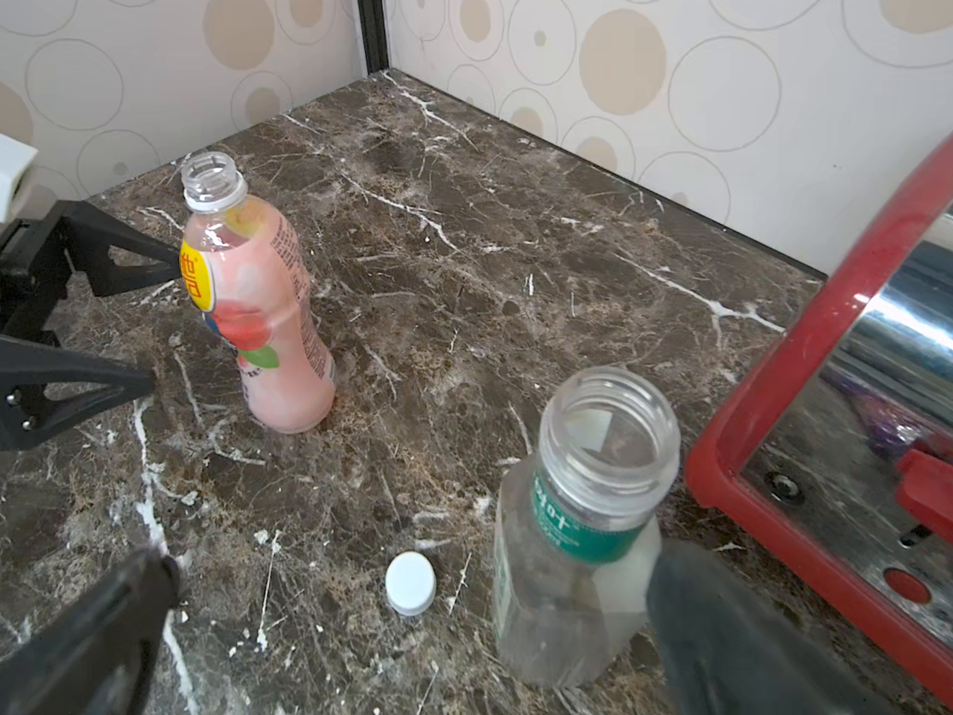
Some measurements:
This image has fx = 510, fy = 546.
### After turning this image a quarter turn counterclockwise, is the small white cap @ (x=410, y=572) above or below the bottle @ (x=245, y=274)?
above

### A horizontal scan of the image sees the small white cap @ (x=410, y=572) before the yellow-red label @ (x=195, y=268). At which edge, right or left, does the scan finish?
left

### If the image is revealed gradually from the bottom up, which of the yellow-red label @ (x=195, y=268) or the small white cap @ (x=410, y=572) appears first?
the small white cap

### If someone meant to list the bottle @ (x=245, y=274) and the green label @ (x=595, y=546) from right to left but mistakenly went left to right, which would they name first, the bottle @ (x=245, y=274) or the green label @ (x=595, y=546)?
the bottle

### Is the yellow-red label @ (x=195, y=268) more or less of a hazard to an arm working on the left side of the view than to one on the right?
more

